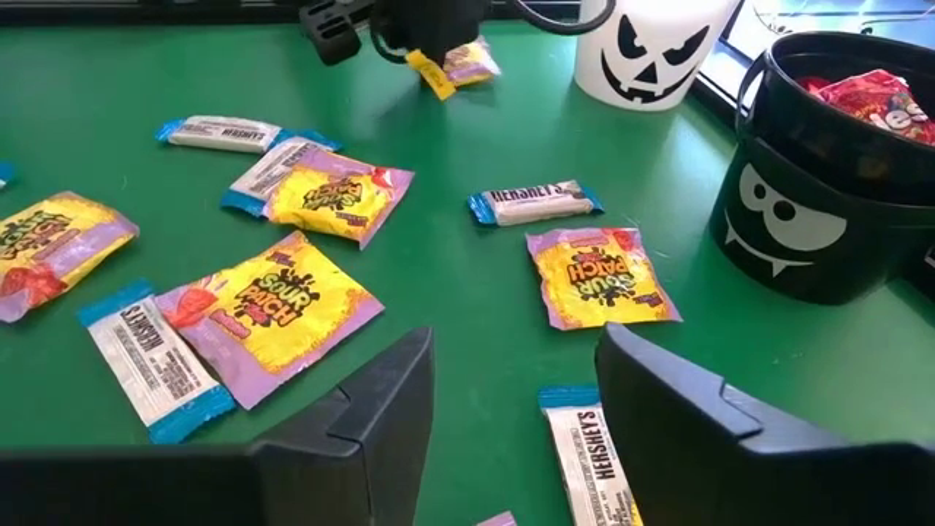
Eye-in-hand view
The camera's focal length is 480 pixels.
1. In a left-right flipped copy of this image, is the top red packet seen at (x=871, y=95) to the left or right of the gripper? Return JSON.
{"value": "left"}
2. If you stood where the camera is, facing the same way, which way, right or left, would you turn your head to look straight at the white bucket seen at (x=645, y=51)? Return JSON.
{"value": "right"}
